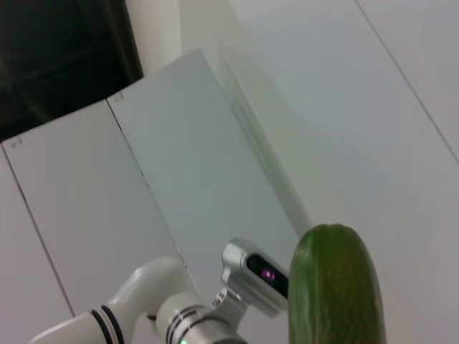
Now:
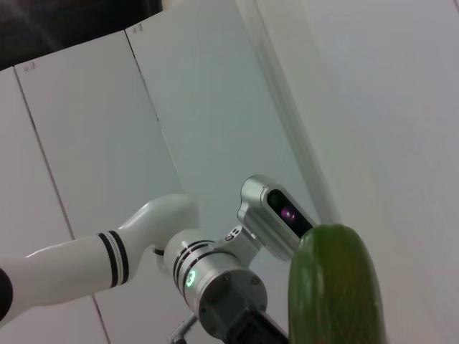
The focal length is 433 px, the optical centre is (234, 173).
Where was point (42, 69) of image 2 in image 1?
[29, 143]
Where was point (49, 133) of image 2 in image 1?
[39, 204]
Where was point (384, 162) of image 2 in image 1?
[360, 207]
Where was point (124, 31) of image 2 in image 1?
[106, 100]
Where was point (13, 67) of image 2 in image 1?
[1, 144]
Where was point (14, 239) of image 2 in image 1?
[10, 314]
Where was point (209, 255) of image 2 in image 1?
[199, 323]
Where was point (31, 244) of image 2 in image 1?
[26, 316]
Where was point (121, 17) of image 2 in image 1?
[103, 80]
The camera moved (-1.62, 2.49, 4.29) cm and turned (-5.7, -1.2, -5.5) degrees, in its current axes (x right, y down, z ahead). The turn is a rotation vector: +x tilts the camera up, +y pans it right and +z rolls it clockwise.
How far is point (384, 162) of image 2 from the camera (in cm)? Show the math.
Same point in image 1: (360, 207)
Lens distortion: small
Corrected for the turn = (360, 207) rotated by (5.7, 1.2, 5.5) degrees = (368, 176)
Shift in x = 368 - 384 = -16 px
Pixels from centre = 368 - 234 = 134 px
Depth = (focal length × move right - pixels from centre × move ahead) / shift = (433 × (-1.62) - 134 × 4.29) / (-16) = (-701.46 - 574.86) / (-16) = -1276.32 / (-16) = 79.8 cm
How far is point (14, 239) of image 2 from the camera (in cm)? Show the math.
Same point in image 1: (10, 314)
Lens distortion: small
Corrected for the turn = (10, 314) rotated by (5.7, 1.2, 5.5) degrees = (17, 246)
Shift in y = 246 - 239 = 7 px, too small to triangulate
Depth ≈ 136.4 cm
